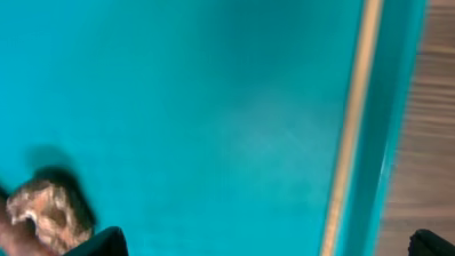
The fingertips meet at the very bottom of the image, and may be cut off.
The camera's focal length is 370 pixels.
I want to point straight at the thin wooden stick at (x=373, y=21). In my camera view, up or down? up
Should the end effector go left or right so it's aligned with the thin wooden stick at (x=373, y=21)? right
How far forward until the jaws are level with the thin wooden stick at (x=373, y=21) in cm? A rough figure will do. 10
